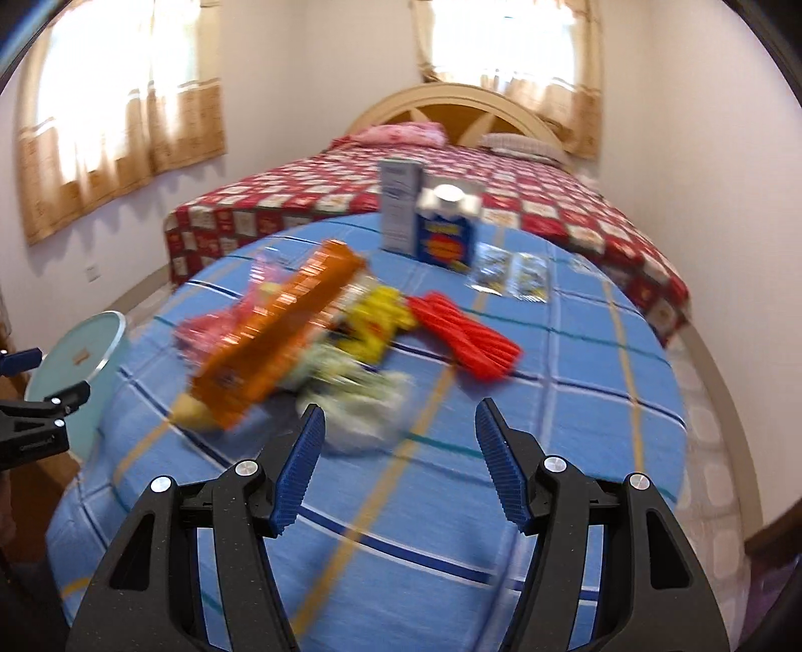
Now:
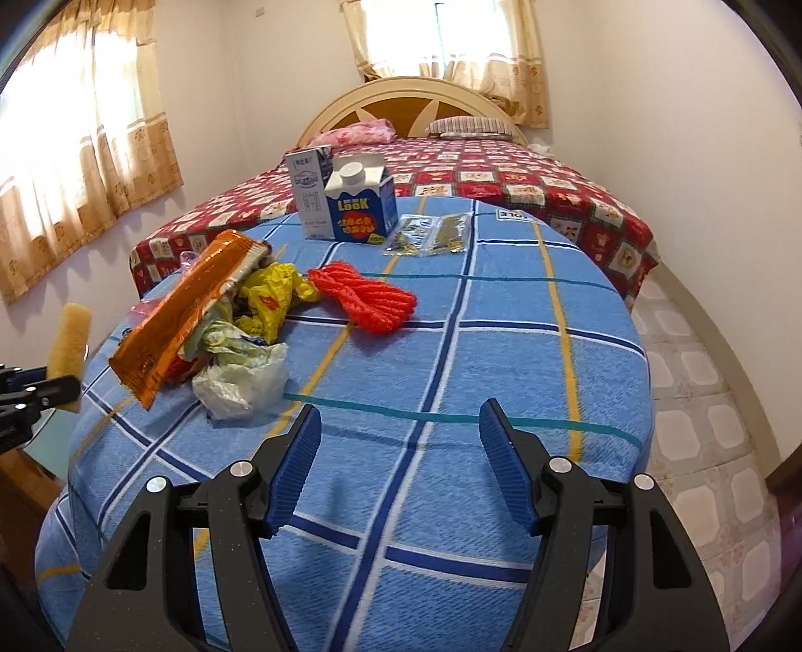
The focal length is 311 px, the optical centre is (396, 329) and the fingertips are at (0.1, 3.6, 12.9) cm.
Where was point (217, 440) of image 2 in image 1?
[326, 475]
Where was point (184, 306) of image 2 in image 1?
[281, 321]
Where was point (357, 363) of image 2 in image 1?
[466, 407]
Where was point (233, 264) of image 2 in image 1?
[342, 283]
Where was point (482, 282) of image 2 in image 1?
[566, 339]
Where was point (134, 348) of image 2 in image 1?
[219, 366]
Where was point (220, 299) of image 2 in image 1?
[328, 321]
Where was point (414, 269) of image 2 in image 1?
[503, 312]
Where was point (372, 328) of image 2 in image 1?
[484, 376]
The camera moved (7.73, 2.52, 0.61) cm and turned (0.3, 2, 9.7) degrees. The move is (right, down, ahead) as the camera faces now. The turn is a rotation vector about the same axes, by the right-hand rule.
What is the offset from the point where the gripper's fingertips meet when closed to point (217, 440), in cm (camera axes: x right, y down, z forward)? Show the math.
Match in image 1: (326, 475)
Lens distortion: too large to triangulate
Depth ≈ 16.0 cm
Right of the camera ≈ -11.0 cm
Down from the camera ≈ 6.9 cm
Offset = (right, down, depth) - fingertips = (-11.0, 6.9, 16.0) - (0.1, 3.6, 12.9) = (-11.1, 3.3, 3.1) cm
Between the fingers? no
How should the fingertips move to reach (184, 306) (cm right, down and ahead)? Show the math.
Match in image 1: (281, 321)
Lens distortion: too large to triangulate
Depth ≈ 18.1 cm
Right of the camera ≈ -15.0 cm
Down from the camera ≈ -1.6 cm
Offset = (right, down, depth) - fingertips = (-15.0, -1.6, 18.1) - (0.1, 3.6, 12.9) = (-15.1, -5.2, 5.2) cm
Between the fingers? no
